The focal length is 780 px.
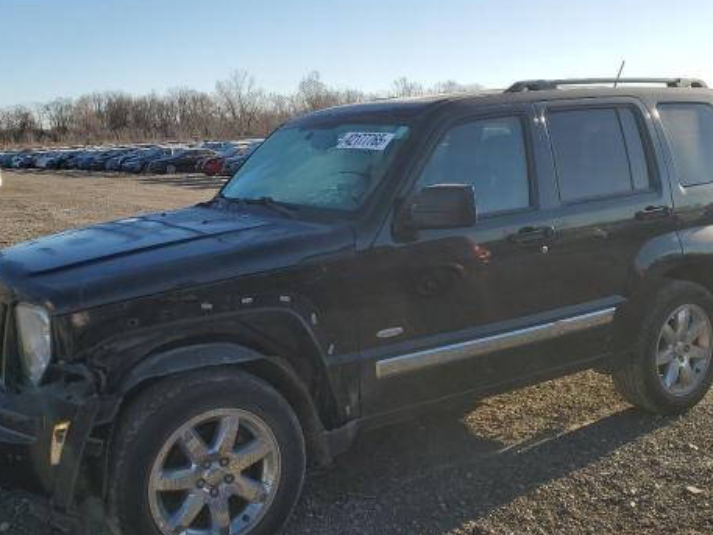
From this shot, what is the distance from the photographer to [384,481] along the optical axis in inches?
160

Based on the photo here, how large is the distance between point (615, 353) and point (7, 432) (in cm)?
328

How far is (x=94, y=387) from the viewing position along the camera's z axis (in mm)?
2959

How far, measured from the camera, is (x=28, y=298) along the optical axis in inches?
121

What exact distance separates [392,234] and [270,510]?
1.33 metres

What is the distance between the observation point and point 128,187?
3273 cm

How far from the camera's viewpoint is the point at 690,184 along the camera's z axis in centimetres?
487

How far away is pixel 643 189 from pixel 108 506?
11.1 ft

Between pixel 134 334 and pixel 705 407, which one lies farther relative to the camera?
pixel 705 407

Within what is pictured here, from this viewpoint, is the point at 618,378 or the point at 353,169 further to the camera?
the point at 618,378

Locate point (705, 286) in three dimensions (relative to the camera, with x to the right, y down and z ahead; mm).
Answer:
(2251, 120, 5088)

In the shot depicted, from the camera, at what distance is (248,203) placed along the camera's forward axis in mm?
4283

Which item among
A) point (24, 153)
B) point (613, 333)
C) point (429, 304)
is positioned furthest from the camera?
point (24, 153)

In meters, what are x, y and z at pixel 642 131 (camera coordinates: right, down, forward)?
(1.71, -0.81, 4.69)

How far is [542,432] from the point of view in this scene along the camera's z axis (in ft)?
15.3

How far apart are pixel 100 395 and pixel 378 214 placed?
1.46m

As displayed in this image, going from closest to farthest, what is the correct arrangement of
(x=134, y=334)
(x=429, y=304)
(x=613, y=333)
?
1. (x=134, y=334)
2. (x=429, y=304)
3. (x=613, y=333)

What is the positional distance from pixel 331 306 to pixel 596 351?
184 cm

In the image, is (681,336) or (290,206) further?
(681,336)

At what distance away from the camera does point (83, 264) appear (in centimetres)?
322

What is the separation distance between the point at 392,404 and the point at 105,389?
4.48ft

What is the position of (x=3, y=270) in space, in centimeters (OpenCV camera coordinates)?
(-154, 1, 338)

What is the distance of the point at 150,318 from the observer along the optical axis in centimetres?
306
